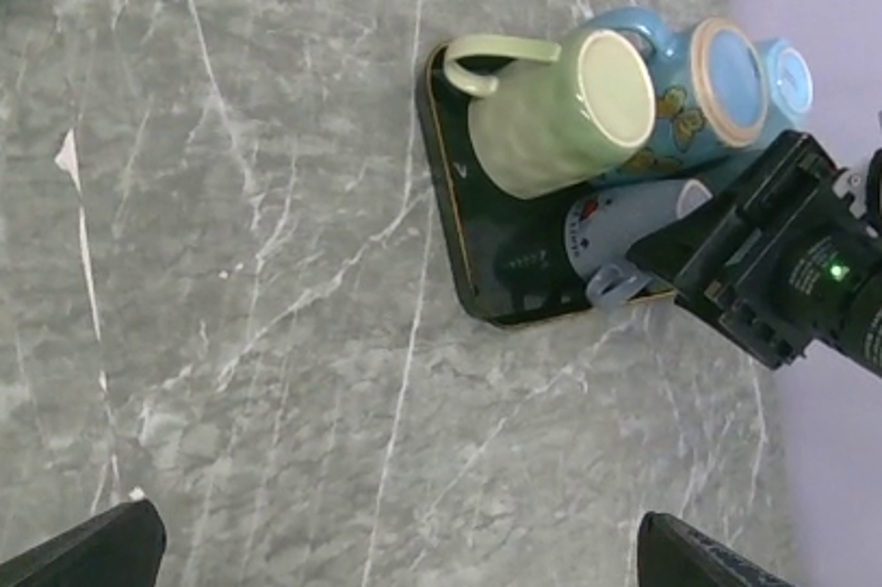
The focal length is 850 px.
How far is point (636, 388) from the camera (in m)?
0.647
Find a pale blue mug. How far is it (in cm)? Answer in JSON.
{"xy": [703, 70], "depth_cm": 52.3}
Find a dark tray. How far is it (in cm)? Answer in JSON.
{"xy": [514, 278], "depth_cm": 57.0}
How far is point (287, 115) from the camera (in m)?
0.473
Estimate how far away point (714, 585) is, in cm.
10.8
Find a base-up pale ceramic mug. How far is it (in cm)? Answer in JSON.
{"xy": [564, 115], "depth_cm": 49.6}
